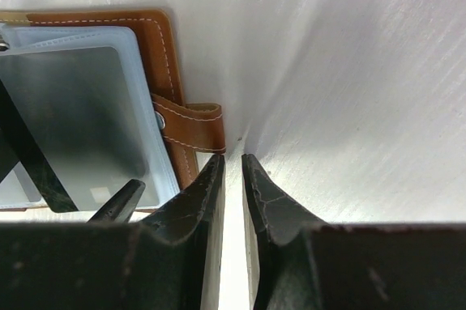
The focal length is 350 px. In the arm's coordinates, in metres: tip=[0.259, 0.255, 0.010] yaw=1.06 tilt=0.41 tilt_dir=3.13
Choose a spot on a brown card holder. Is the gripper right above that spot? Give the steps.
Brown card holder: at (193, 129)
Going straight down, the gripper lands at: (233, 155)
Gap right in the picture: about -0.015 m
Gap up in the picture: about 0.015 m
Picture right, in the arm's axes = (cos(yaw), sin(yaw)) = (cos(1.06), sin(1.06)) = (0.489, 0.872)
Picture up, in the arm's axes = (-sin(yaw), cos(yaw)) = (-0.872, 0.489)
Move = gap right * picture right + gap up * picture up = -0.015 * (0.489, 0.872) + 0.015 * (-0.872, 0.489) = (-0.020, -0.006) m
New position = tip + move = (0.259, 0.255) + (-0.020, -0.006) = (0.239, 0.249) m
Distance to move = sqrt((-0.020)^2 + (-0.006)^2) = 0.021 m
Lined up (within 0.02 m)? 0.021 >= 0.02, so no
